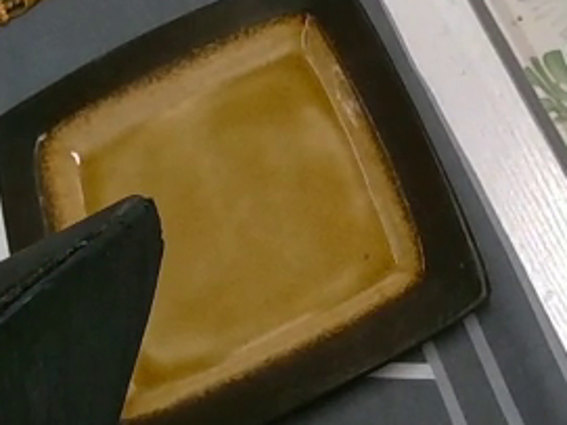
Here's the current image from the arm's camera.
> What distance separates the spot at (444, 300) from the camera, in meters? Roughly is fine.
The depth is 0.34 m.
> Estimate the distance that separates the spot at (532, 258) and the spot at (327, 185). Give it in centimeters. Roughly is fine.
approx 10 cm
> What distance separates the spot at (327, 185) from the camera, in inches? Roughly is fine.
I'd say 15 in.
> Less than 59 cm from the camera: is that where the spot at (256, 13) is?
yes
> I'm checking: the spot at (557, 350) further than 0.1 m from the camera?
yes
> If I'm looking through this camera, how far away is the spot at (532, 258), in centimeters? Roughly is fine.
Close to 35 cm.
